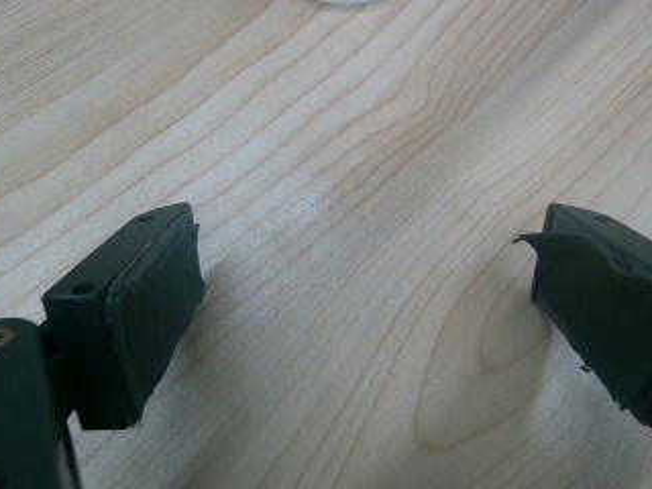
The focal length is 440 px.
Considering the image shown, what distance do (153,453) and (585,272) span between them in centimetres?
9.0

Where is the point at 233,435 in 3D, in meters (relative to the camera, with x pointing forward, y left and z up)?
(0.091, 0.019, -0.039)

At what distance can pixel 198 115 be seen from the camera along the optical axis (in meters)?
0.126

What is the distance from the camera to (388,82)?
0.130 metres

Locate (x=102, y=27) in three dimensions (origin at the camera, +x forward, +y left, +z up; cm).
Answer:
(14.0, 7.0, 6.8)

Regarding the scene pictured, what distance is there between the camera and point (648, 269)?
6.6 cm

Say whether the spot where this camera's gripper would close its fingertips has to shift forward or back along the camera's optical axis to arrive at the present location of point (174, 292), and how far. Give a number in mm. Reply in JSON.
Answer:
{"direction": "back", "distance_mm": 30}

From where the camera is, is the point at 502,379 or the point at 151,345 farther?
the point at 502,379

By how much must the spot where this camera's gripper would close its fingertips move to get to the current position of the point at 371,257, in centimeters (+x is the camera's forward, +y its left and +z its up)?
(-0.4, 0.2, -0.1)

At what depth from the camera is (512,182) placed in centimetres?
11.6

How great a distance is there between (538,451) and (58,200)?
5.01 inches

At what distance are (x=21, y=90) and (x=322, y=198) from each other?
9.4 cm

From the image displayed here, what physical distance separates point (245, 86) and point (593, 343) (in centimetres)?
10.9

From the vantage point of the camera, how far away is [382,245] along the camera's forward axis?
4.29 inches

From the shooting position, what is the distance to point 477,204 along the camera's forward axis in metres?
0.113

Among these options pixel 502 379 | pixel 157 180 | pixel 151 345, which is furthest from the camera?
pixel 157 180

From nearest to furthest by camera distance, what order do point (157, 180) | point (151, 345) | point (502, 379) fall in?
point (151, 345)
point (502, 379)
point (157, 180)

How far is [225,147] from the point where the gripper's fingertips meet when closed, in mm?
50

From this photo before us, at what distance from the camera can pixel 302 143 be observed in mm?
122

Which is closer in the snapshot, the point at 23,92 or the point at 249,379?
the point at 249,379

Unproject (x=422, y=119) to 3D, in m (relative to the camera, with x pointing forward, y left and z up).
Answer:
(0.125, -0.028, 0.036)

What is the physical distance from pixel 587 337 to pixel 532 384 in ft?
0.072

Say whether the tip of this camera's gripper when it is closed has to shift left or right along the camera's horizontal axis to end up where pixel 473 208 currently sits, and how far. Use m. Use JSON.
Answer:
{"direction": "right", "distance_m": 0.025}

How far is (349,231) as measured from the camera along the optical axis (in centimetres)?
11.1

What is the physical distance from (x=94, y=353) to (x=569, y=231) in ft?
0.276

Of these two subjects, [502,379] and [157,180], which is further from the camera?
[157,180]

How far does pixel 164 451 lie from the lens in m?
0.090
